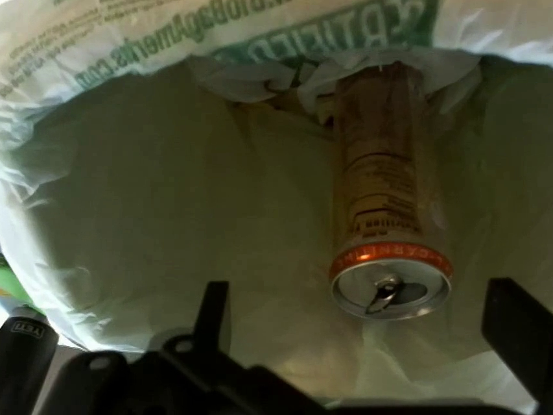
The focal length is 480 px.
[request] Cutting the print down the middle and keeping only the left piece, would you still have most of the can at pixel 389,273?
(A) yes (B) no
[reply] (B)
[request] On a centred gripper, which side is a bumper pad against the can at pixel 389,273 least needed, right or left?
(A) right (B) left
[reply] (B)
